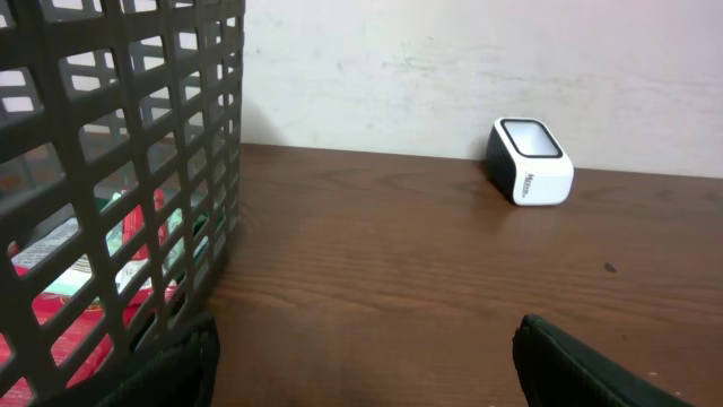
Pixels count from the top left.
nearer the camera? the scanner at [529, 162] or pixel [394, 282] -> pixel [394, 282]
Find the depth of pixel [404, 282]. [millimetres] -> 356
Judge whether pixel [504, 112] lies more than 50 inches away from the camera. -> No.
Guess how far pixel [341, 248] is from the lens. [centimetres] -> 39.3
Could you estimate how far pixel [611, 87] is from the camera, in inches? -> 22.5
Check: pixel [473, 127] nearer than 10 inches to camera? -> No.
